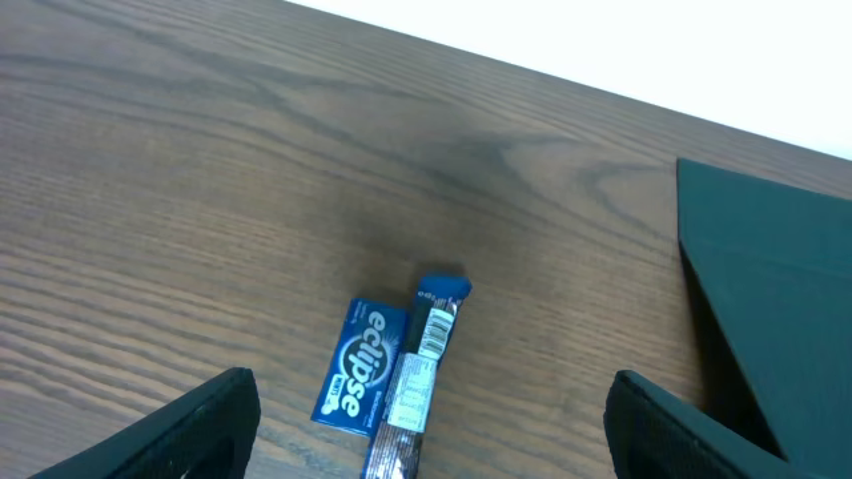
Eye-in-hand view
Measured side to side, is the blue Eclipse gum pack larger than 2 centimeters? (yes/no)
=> yes
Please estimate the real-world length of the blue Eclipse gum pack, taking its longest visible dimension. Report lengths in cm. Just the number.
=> 7.4
